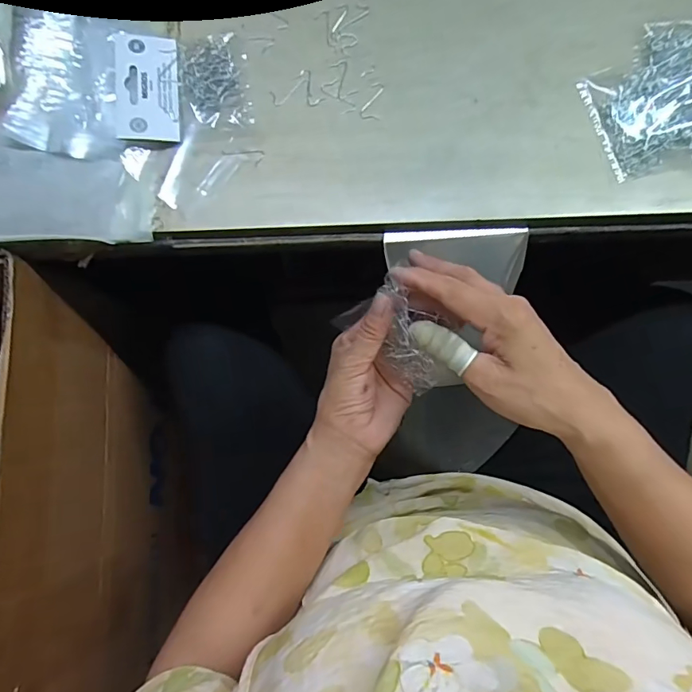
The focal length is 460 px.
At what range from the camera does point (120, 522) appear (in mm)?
508

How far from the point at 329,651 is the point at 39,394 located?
1.044 ft

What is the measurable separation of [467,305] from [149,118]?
308 mm

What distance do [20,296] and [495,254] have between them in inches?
18.04

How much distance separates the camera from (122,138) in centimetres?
37.9

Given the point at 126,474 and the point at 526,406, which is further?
the point at 126,474

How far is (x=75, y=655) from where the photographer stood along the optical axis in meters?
0.421

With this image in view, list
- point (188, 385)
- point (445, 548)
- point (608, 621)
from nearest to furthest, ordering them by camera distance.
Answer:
1. point (608, 621)
2. point (445, 548)
3. point (188, 385)

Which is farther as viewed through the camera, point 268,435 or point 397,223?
point 268,435

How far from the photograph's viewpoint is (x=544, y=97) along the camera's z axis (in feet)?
1.285

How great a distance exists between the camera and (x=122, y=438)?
0.529 metres

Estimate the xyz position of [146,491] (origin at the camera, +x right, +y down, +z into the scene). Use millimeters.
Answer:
(-252, 184, 578)

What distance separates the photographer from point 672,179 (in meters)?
0.376

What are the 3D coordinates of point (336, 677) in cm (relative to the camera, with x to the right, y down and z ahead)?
(-0.4, 16.1, 22.2)

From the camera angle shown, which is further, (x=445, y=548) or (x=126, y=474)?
(x=126, y=474)

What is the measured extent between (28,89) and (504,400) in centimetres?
45.7

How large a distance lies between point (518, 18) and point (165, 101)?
31.8 centimetres

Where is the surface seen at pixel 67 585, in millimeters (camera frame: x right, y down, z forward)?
(-250, 215, 411)

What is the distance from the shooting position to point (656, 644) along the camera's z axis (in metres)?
0.220

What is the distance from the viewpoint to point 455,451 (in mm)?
1097

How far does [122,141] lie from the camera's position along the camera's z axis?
0.382m

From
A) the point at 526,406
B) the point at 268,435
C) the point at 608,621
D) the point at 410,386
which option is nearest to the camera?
the point at 608,621

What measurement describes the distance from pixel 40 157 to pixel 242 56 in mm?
192
